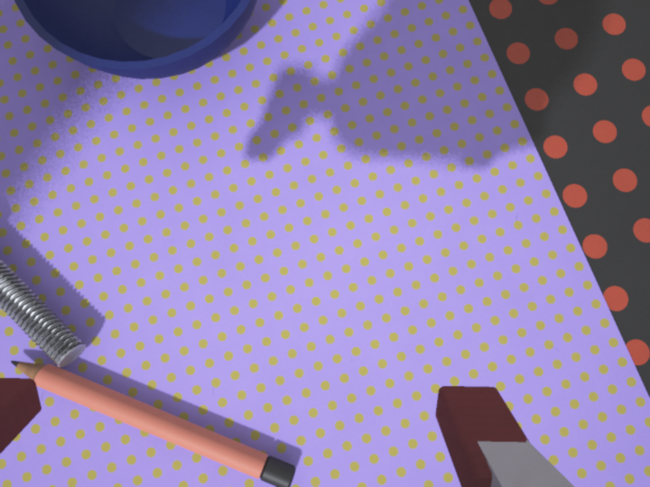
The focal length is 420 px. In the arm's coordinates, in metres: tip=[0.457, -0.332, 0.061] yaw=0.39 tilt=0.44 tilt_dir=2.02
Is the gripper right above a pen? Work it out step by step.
Pen: at (160, 423)
Spot straight below the gripper: (287, 343)
Error right in the picture ≈ -0.047 m
Error up in the picture ≈ -0.029 m
Picture right, in the arm's axes = (cos(yaw), sin(yaw)) = (cos(0.39), sin(0.39)) = (0.925, 0.380)
Picture up, in the arm's axes = (-sin(yaw), cos(yaw)) = (-0.380, 0.925)
Move = error right × picture right + error up × picture up = -0.047 × (0.925, 0.380) + (-0.029) × (-0.380, 0.925) = (-0.032, -0.045) m
Goal = tip + move = (0.457, -0.332) + (-0.032, -0.045) = (0.425, -0.377) m
Length of the move = √((-0.032)² + (-0.045)²) = 0.055 m
Lined up (within 0.02 m)? 0.055 ≥ 0.02, so no
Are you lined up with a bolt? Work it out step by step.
Bolt: at (37, 319)
Spot straight below the gripper: (287, 343)
Error right in the picture ≈ -0.095 m
Error up in the picture ≈ 0.009 m
Picture right, in the arm's axes = (cos(yaw), sin(yaw)) = (cos(0.39), sin(0.39)) = (0.925, 0.380)
Picture up, in the arm's axes = (-sin(yaw), cos(yaw)) = (-0.380, 0.925)
Move = error right × picture right + error up × picture up = -0.095 × (0.925, 0.380) + 0.009 × (-0.380, 0.925) = (-0.091, -0.028) m
Goal = tip + move = (0.457, -0.332) + (-0.091, -0.028) = (0.366, -0.360) m
Length of the move = √((-0.091)² + (-0.028)²) = 0.095 m
Lined up (within 0.02 m)? 0.095 ≥ 0.02, so no
